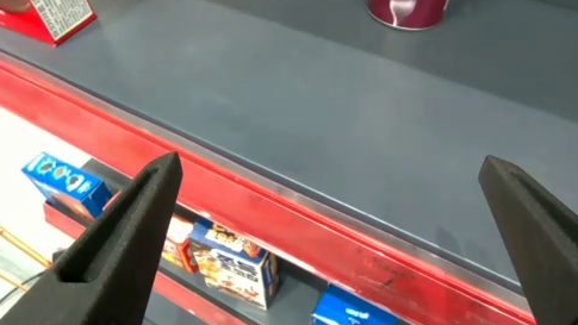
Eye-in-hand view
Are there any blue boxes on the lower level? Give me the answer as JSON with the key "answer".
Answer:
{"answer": "yes"}
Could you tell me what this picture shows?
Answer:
A gripper's two dark fingers reach over a grey shelf with a red front edge, with several small colourful boxes on a lower level and parts of two items at the top of the view.
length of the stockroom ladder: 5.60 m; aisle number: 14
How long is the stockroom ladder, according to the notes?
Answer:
5.60 m
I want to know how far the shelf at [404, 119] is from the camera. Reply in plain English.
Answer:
Somewhere near 11.7 inches.
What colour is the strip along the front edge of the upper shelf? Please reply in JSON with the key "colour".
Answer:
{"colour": "red"}
